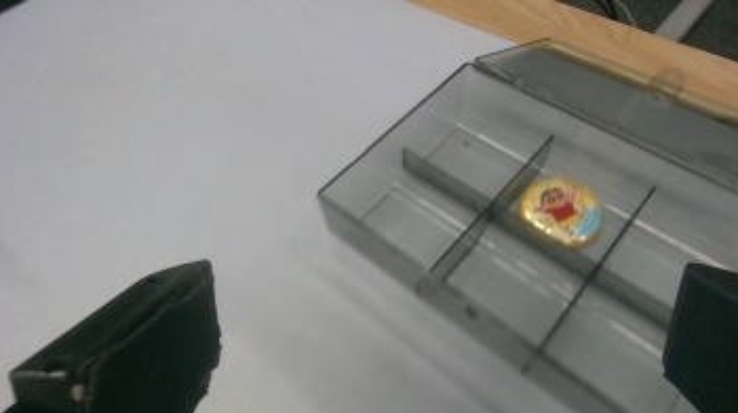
The round badge has a width of 4.4 centimetres.
Of the box and the round badge, the more remote from the camera is the round badge.
The direct distance between the round badge at <559, 207> and the box at <701, 175> works out to 6.7 centimetres.
